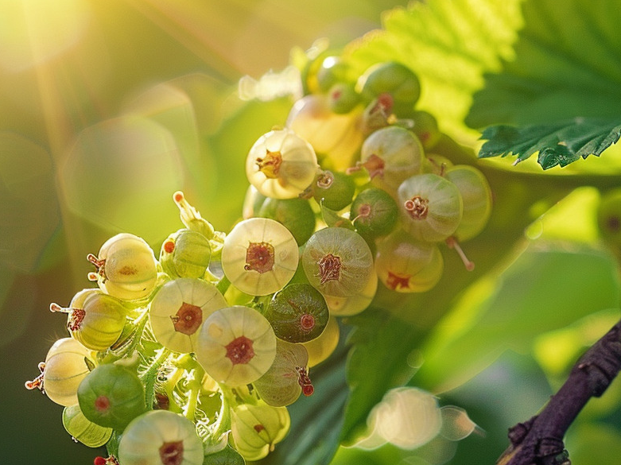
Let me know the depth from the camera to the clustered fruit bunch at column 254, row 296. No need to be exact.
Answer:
Around 130 millimeters.
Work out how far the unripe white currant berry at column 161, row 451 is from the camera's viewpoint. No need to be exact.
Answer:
Around 118 millimeters.
